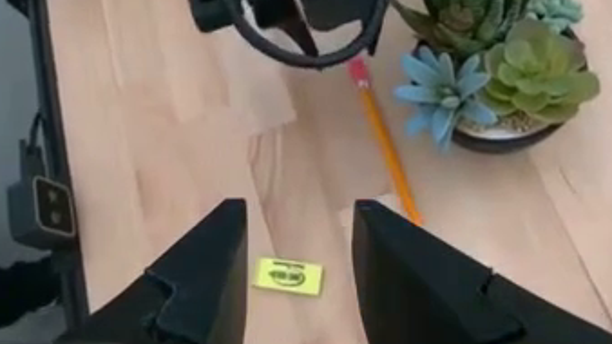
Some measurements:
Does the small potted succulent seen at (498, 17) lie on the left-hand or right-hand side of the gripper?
It's right for the small potted succulent seen at (498, 17).
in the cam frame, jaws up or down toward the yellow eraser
In the picture, down.
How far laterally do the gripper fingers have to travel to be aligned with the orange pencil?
Around 3.6 in right.
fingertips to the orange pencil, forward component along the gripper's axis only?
Still 10.9 in.
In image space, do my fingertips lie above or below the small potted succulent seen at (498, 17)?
The fingertips appear below the small potted succulent seen at (498, 17) in the photo.
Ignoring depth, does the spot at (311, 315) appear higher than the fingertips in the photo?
No.
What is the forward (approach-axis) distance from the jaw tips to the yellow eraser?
About 9.6 in.
